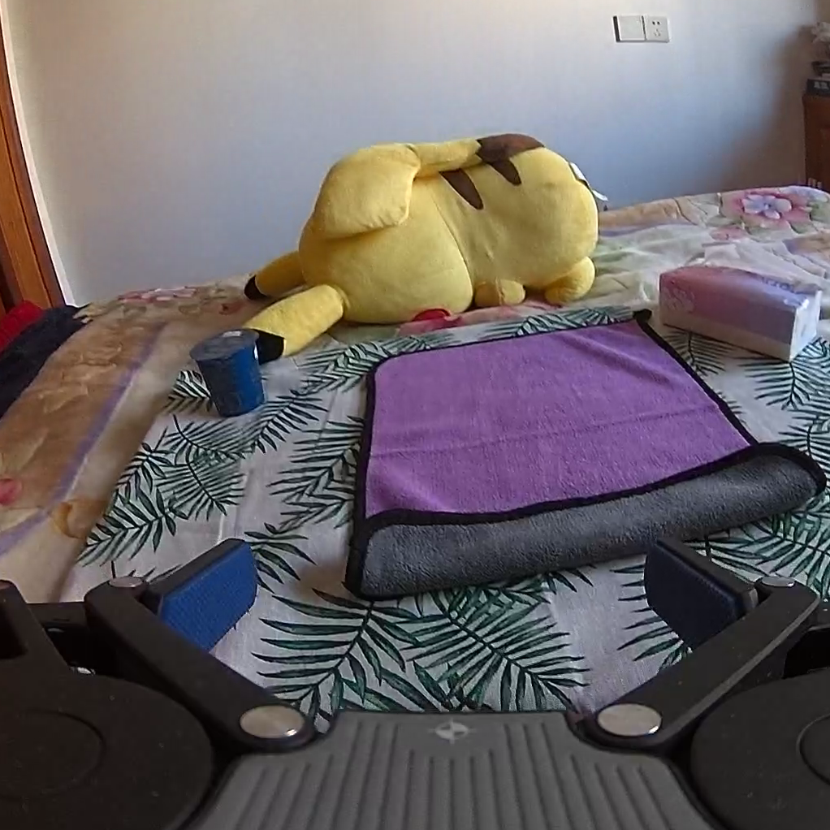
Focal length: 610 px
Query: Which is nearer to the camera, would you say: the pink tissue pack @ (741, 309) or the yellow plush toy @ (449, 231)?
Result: The pink tissue pack.
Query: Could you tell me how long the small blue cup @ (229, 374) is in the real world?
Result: 7.9 centimetres.
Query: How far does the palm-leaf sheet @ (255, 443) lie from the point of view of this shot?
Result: 50.0 centimetres.
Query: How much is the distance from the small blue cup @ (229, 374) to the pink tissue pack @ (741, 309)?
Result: 48.5 centimetres.
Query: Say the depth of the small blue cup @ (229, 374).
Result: 52.6 centimetres.
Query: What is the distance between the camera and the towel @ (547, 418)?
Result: 46.9 centimetres.
